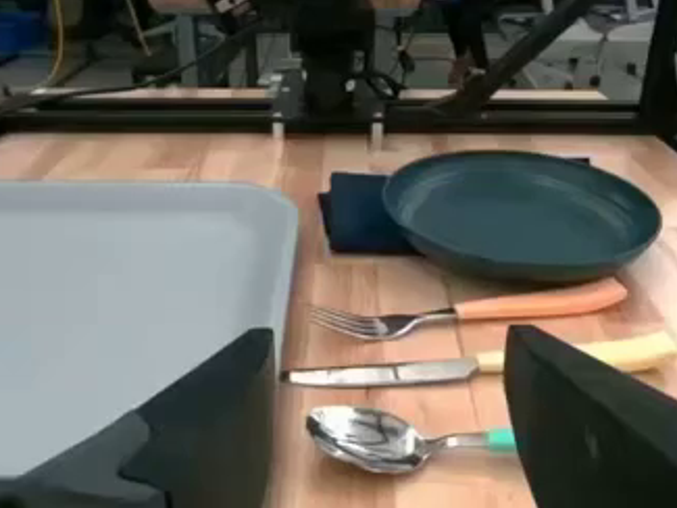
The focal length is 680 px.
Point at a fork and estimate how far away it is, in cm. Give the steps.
Location: (565, 302)
Endpoints: (322, 326), (625, 296)
Size in pixels = √((625 - 322)² + (326 - 296)²) = 304 px
Actual size ≈ 19.2 cm
Depth = focal length × actual size / size in pixels = 680 × 19.2 / 304 = 42.9 cm
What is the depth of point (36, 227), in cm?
52.7
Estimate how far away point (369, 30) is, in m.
0.70
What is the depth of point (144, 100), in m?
0.81
